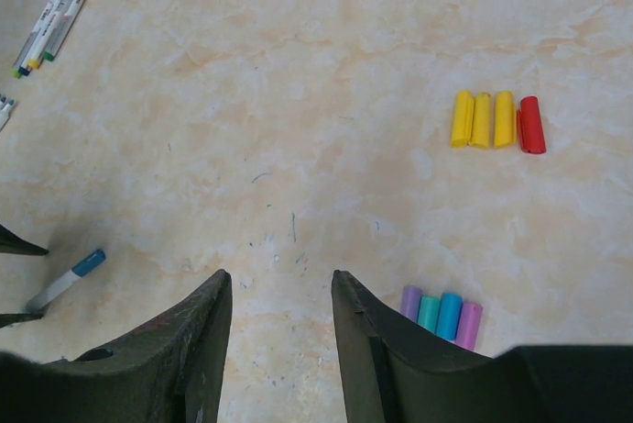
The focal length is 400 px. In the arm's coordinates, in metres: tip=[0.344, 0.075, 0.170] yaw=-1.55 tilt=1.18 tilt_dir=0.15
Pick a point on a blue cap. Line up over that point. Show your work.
Blue cap: pixel (82, 268)
Going straight down, the gripper lands at: (351, 309)
Error right in the image ≈ -0.246 m
Error up in the image ≈ 0.042 m
Image right, in the arm's axes = (cos(yaw), sin(yaw)) = (cos(-1.55), sin(-1.55)) = (0.021, -1.000)
Image up, in the arm's axes = (-sin(yaw), cos(yaw)) = (1.000, 0.021)
Move = error right × image right + error up × image up = -0.246 × (0.021, -1.000) + 0.042 × (1.000, 0.021) = (0.037, 0.247) m
Goal = tip + move = (0.344, 0.075) + (0.037, 0.247) = (0.381, 0.322) m
Length of the move = √(0.037² + 0.247²) = 0.250 m
Lined up before moving (within 0.02 m)? 0.250 ≥ 0.02, so no
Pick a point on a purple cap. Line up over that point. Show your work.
Purple cap: pixel (412, 293)
Going straight down, the gripper lands at: (351, 309)
Error right in the image ≈ 0.045 m
Error up in the image ≈ 0.009 m
Image right, in the arm's axes = (cos(yaw), sin(yaw)) = (cos(-1.55), sin(-1.55)) = (0.021, -1.000)
Image up, in the arm's axes = (-sin(yaw), cos(yaw)) = (1.000, 0.021)
Move = error right × image right + error up × image up = 0.045 × (0.021, -1.000) + 0.009 × (1.000, 0.021) = (0.010, -0.045) m
Goal = tip + move = (0.344, 0.075) + (0.010, -0.045) = (0.354, 0.030) m
Length of the move = √(0.010² + (-0.045)²) = 0.046 m
Lined up before moving (within 0.02 m)? 0.046 ≥ 0.02, so no
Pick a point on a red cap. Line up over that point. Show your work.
Red cap: pixel (528, 116)
Going straight down, the gripper lands at: (351, 309)
Error right in the image ≈ 0.133 m
Error up in the image ≈ 0.126 m
Image right, in the arm's axes = (cos(yaw), sin(yaw)) = (cos(-1.55), sin(-1.55)) = (0.021, -1.000)
Image up, in the arm's axes = (-sin(yaw), cos(yaw)) = (1.000, 0.021)
Move = error right × image right + error up × image up = 0.133 × (0.021, -1.000) + 0.126 × (1.000, 0.021) = (0.129, -0.130) m
Goal = tip + move = (0.344, 0.075) + (0.129, -0.130) = (0.473, -0.055) m
Length of the move = √(0.129² + (-0.130)²) = 0.183 m
Lined up before moving (within 0.02 m)? 0.183 ≥ 0.02, so no
